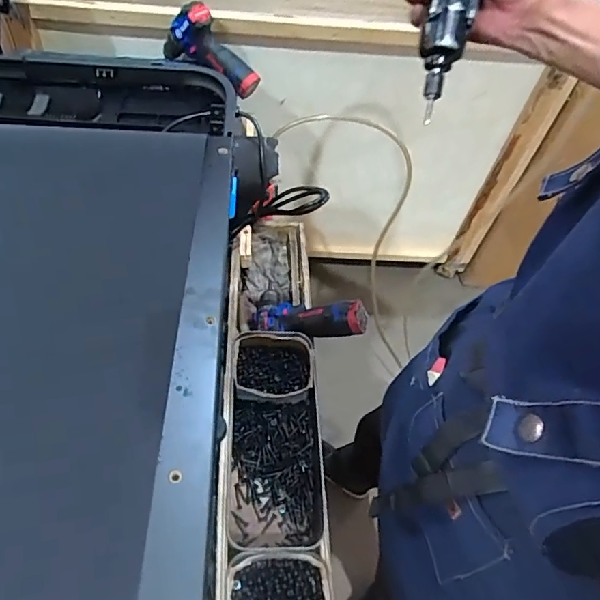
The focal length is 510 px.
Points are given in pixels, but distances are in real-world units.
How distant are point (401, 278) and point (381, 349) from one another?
0.958 feet

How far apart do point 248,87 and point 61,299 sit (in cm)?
62.1

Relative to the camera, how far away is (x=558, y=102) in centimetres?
119.7

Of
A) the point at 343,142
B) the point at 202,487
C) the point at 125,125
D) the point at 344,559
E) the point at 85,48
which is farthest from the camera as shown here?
the point at 343,142

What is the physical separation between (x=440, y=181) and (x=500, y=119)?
0.219 m

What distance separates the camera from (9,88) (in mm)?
755

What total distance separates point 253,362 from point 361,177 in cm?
84.4

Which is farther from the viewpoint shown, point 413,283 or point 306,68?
point 413,283

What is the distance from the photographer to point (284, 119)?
4.122 feet

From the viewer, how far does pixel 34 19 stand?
38.22 inches

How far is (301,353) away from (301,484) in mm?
200

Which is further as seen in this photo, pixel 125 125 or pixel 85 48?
pixel 85 48

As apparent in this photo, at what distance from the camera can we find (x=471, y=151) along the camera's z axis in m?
1.433

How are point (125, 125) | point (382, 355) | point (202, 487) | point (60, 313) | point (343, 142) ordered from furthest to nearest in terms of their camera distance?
point (382, 355), point (343, 142), point (125, 125), point (60, 313), point (202, 487)

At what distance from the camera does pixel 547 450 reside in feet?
0.846

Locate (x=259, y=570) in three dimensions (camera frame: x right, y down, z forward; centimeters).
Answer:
(-5.1, 33.3, 63.5)

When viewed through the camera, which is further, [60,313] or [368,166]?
[368,166]

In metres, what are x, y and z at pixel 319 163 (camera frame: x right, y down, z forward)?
(0.052, -0.377, 1.398)

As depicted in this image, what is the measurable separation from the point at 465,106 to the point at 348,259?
568mm

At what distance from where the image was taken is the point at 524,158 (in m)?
1.324

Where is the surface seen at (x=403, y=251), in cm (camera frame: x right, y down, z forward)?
(33.1, -15.7, 165.2)

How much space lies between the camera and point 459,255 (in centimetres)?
164.4

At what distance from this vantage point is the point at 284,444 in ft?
2.472
